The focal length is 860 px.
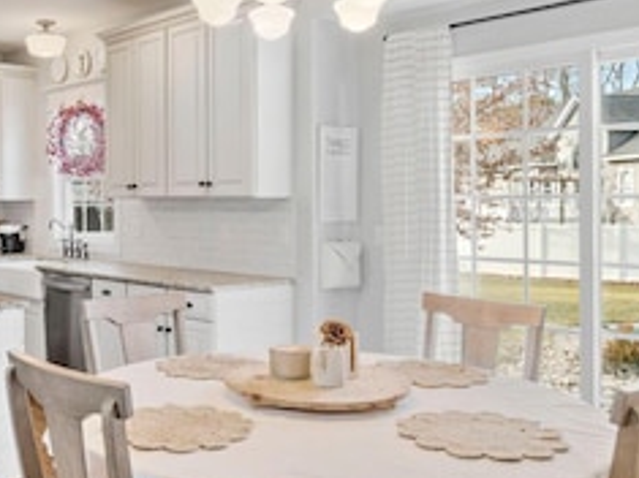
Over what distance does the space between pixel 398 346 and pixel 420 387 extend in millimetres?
1889

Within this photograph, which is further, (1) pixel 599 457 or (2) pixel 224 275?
(2) pixel 224 275

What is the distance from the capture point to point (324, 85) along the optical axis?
460 cm

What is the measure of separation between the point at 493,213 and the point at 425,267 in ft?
1.35

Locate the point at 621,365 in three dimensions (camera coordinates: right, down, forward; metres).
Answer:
(1.25, 0.54, 4.00)

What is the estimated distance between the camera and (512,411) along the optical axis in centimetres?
232

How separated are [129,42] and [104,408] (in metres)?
3.94

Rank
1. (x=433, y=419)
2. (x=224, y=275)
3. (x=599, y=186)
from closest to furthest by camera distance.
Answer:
1. (x=433, y=419)
2. (x=599, y=186)
3. (x=224, y=275)

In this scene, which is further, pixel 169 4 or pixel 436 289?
pixel 169 4

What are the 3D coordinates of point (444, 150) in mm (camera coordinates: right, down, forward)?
(569, -427, 4327)

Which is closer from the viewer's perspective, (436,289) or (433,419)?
(433,419)

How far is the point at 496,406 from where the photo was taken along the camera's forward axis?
238cm

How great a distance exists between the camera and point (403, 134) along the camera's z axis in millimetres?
4418

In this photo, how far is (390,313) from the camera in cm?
448

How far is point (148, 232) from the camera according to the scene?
5633mm

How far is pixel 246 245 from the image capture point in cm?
493

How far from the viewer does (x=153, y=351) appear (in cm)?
315

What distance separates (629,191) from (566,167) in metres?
0.30

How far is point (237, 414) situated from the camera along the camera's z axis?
6.95 ft

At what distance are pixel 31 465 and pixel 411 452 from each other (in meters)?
0.84

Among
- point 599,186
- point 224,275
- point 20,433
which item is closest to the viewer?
point 20,433

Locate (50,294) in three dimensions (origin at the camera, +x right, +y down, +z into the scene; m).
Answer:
(-1.73, 0.36, 5.31)

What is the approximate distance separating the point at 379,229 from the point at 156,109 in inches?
58.1
